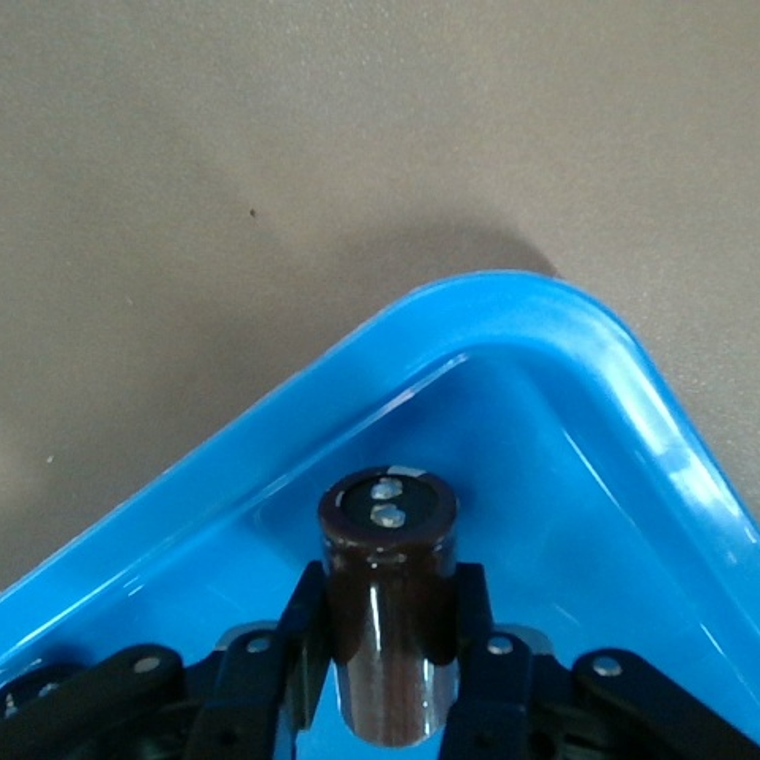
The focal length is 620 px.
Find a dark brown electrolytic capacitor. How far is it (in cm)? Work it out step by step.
Location: (387, 518)
Edges: (330, 607), (455, 607)
Size in pixels = 455 - 330 = 125 px
Physical size ≈ 2.7 cm
Depth = focal length * physical size / size in pixels = 620 * 2.7 / 125 = 13.4 cm
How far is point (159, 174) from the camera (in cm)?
14.4
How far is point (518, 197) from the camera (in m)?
0.144
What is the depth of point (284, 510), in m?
0.167
